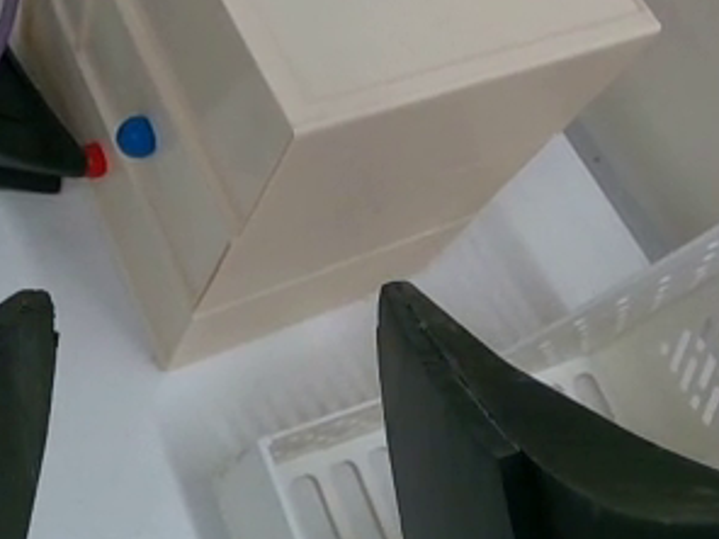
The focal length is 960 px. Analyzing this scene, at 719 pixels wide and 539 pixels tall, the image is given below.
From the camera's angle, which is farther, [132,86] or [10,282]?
[10,282]

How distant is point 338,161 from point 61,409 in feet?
0.744

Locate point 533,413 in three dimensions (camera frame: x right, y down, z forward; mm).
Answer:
(16, 14, 97)

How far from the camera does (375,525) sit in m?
0.509

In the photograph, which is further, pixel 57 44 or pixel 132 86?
pixel 57 44

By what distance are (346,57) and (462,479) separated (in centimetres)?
24.4

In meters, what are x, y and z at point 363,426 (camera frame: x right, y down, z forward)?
(0.001, 0.079, 0.500)

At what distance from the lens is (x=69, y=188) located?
0.528 meters

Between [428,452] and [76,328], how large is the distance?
41.4 centimetres

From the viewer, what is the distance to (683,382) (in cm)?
54.4

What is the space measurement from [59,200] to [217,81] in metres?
0.218

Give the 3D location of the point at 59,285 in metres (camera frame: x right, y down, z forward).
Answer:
(-0.161, 0.009, 0.504)

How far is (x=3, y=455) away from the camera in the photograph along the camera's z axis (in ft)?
0.383

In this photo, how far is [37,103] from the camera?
471 millimetres

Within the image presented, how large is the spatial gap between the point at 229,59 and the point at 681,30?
37.3cm

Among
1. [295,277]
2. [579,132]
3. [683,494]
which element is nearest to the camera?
[683,494]

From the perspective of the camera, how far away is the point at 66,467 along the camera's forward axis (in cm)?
46.8

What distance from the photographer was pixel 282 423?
519 millimetres

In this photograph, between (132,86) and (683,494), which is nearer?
(683,494)

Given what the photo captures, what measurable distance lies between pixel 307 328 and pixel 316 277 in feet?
0.256

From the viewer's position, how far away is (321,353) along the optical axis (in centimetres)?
54.3

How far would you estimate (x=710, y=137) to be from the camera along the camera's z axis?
0.612 m

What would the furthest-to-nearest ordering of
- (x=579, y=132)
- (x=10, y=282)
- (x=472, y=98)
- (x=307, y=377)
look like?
(x=579, y=132)
(x=307, y=377)
(x=10, y=282)
(x=472, y=98)
